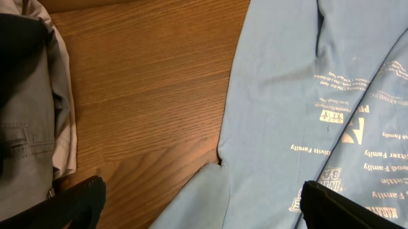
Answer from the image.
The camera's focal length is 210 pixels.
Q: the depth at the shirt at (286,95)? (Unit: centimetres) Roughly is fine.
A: 33 centimetres.
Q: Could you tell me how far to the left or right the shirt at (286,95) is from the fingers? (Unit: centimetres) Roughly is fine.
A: Right by 13 centimetres.
